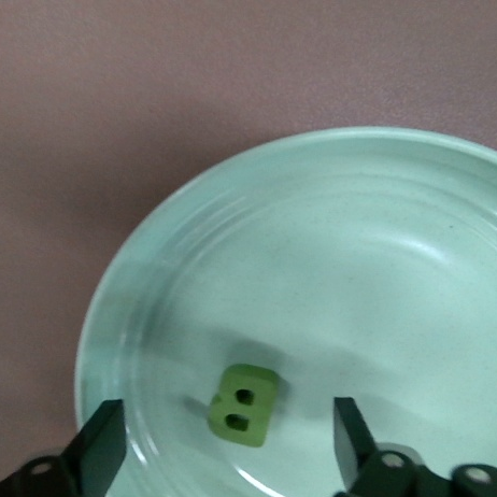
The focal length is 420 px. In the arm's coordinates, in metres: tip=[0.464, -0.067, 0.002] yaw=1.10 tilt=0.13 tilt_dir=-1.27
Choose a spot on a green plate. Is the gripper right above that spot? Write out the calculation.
Green plate: at (406, 271)
Going straight down, the gripper lands at: (229, 411)
Gap right in the picture ≈ 0.065 m
Gap up in the picture ≈ 0.057 m
Picture right, in the arm's axes = (cos(yaw), sin(yaw)) = (cos(1.10), sin(1.10)) = (0.454, 0.891)
Picture up, in the arm's axes = (-sin(yaw), cos(yaw)) = (-0.891, 0.454)
Move = gap right × picture right + gap up × picture up = 0.065 × (0.454, 0.891) + 0.057 × (-0.891, 0.454) = (-0.021, 0.084) m
New position = tip + move = (0.464, -0.067) + (-0.021, 0.084) = (0.443, 0.017) m
Distance to move = √((-0.021)² + 0.084²) = 0.087 m
Lined up (within 0.02 m)? 0.087 ≥ 0.02, so no
